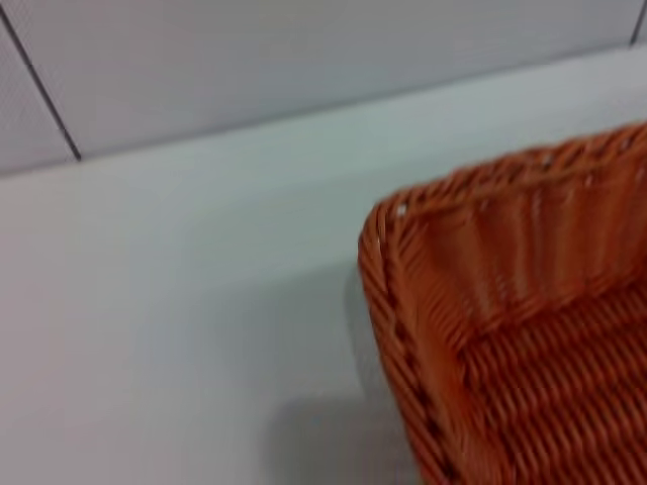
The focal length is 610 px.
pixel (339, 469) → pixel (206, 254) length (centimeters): 14
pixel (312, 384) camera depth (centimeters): 30
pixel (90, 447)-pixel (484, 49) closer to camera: pixel (90, 447)
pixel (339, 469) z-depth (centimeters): 28
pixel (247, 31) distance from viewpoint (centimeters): 36
